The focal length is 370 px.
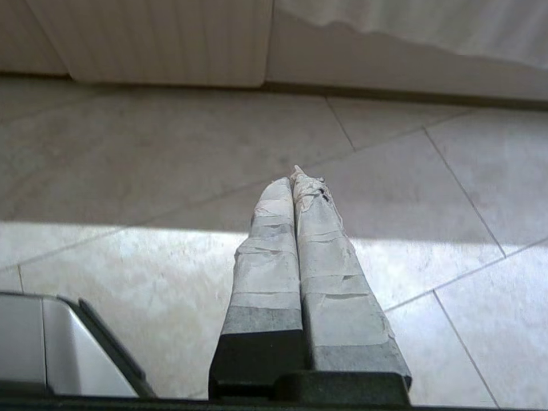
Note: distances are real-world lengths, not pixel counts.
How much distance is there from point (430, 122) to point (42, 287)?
3.015 ft

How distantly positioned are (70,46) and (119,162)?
252 millimetres

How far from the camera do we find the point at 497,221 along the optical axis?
823mm

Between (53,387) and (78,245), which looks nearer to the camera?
(53,387)

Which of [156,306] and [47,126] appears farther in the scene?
[47,126]

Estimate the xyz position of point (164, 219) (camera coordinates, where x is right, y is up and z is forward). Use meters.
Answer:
(-0.225, -0.029, 0.745)

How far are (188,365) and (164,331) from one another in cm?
7.3

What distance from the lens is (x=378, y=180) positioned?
0.829 metres

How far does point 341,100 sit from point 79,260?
0.684m

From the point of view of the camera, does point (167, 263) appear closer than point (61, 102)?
Yes

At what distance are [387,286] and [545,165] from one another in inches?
20.38

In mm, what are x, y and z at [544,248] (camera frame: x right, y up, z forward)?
(586, -94, 807)

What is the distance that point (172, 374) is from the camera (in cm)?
63.8

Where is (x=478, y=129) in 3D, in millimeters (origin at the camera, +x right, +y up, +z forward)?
(501, 187, 910)

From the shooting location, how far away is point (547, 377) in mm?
703

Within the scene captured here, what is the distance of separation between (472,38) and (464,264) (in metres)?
0.445

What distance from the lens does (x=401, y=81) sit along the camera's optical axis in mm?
839

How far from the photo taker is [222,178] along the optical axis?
0.793m

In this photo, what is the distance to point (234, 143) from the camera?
2.723ft

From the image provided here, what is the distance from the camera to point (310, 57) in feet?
2.533

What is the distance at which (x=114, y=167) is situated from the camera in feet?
2.560

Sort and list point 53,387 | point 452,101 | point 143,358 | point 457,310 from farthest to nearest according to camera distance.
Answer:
1. point 452,101
2. point 457,310
3. point 143,358
4. point 53,387

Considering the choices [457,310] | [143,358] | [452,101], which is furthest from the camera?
[452,101]
